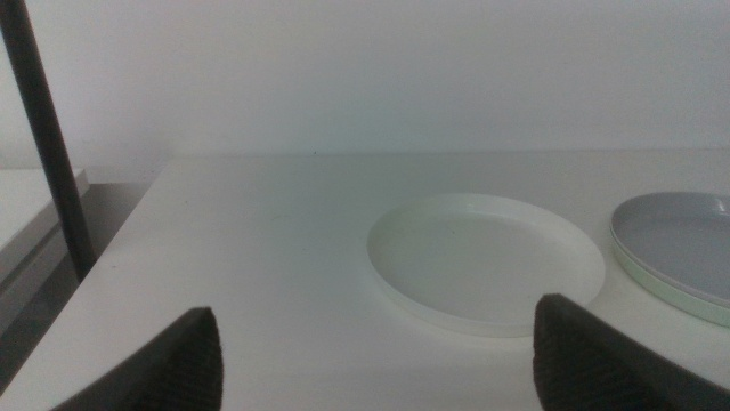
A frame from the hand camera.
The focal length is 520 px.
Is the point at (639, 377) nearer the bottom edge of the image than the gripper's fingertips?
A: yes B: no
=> A
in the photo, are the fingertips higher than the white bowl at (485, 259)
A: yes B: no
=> B
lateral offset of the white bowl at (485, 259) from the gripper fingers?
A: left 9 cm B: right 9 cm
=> B
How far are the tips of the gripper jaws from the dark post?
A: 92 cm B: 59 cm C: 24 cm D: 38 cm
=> D
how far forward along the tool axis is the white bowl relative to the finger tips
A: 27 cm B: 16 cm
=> A
